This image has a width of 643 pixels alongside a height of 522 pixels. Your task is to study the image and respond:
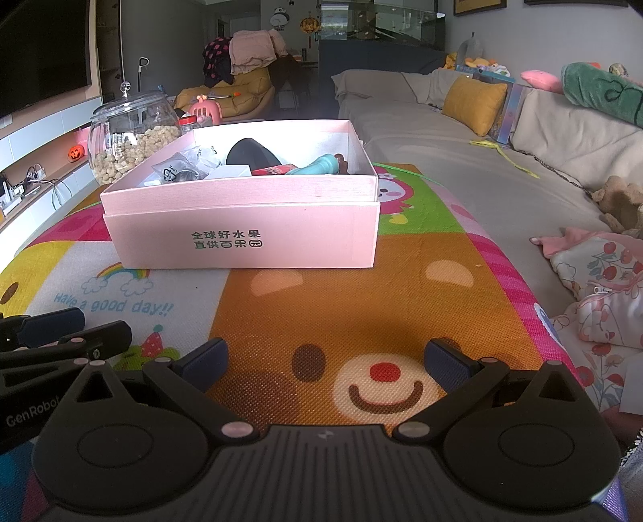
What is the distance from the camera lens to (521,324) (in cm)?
15.8

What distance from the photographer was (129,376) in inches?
2.75

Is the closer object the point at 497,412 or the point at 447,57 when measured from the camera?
the point at 497,412

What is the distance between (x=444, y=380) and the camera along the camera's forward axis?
0.347 ft

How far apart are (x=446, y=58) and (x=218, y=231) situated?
236.6cm

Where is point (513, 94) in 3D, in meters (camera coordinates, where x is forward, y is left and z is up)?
(0.830, -0.720, 0.685)

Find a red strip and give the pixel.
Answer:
(273, 170)

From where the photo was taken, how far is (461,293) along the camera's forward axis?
181mm

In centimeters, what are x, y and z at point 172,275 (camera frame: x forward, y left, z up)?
(19.9, 11.3, -0.2)

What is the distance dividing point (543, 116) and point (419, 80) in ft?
3.751

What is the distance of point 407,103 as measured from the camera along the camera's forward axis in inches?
59.61

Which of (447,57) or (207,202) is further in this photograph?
(447,57)

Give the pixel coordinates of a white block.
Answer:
(229, 173)

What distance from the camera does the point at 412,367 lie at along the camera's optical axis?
0.466 feet

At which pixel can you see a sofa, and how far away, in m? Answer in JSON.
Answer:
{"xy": [482, 161], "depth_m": 0.666}

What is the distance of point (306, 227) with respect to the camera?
0.183m

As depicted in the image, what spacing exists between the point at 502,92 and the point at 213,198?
4.008 feet

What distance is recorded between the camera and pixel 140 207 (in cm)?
17.1

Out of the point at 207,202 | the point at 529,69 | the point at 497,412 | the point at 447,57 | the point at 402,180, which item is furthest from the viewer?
the point at 447,57

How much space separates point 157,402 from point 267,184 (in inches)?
5.20
